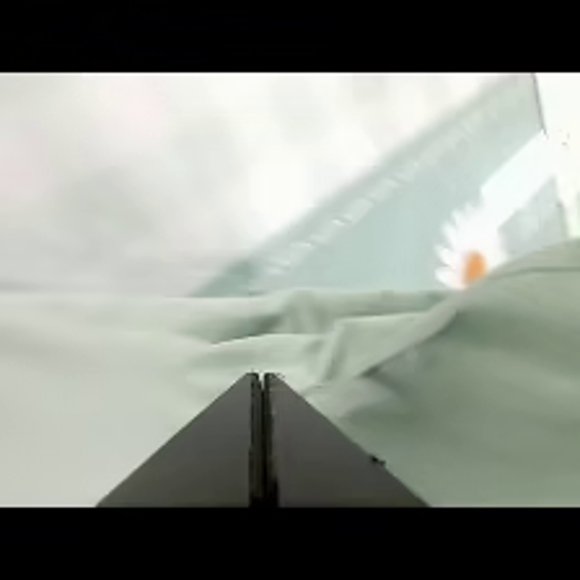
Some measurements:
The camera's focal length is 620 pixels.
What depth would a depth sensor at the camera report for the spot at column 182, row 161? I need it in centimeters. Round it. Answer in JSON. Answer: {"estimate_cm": 36}
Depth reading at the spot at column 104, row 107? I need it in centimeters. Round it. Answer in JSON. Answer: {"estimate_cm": 32}
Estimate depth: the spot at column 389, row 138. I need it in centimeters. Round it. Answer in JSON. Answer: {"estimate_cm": 48}
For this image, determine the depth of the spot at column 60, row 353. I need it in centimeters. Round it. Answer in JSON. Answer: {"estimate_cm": 32}
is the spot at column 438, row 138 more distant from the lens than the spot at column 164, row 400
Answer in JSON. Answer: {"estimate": true}
